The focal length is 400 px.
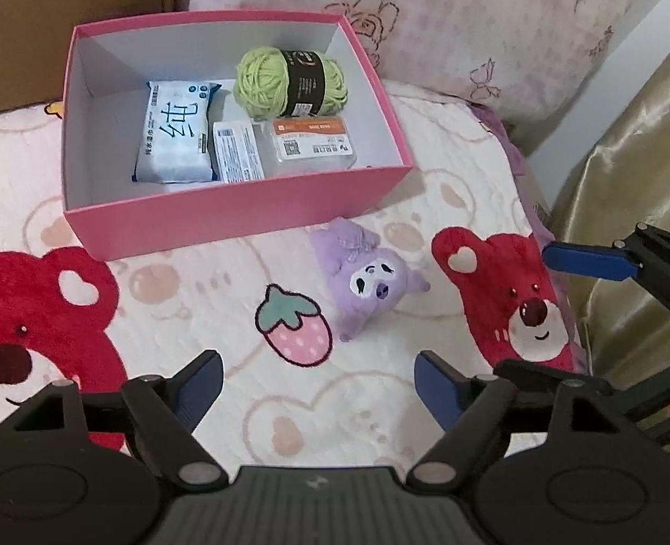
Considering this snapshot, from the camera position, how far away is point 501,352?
0.431m

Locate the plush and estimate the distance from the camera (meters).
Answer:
[367,279], 0.368 meters

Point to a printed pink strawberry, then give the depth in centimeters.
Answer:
(295, 327), 36.7 centimeters

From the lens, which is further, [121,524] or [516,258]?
[516,258]

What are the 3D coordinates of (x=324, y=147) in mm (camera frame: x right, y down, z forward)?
(-10, -129, 401)

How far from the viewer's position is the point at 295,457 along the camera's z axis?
32.7cm

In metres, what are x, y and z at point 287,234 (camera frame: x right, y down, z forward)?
(-0.047, -0.037, 0.394)

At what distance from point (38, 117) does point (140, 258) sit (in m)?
0.215

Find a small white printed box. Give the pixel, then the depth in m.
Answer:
(235,149), 0.376 m

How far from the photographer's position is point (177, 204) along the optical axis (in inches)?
10.64

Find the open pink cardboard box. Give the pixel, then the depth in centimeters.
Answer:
(225, 216), 32.2 centimeters

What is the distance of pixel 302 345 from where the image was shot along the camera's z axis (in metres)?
0.364

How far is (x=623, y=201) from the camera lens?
630 millimetres

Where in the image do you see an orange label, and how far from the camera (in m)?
[311,145], 0.396 m

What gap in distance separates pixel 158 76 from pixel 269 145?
0.153 meters

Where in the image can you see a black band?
[291, 77]

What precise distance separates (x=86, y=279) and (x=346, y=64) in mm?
342

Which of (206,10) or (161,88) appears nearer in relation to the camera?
(206,10)

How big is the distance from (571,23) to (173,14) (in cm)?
52.0

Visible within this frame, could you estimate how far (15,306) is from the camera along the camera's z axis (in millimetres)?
277

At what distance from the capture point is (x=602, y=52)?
18.96 inches

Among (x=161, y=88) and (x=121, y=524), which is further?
(x=161, y=88)

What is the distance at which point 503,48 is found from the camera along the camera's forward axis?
0.452 m
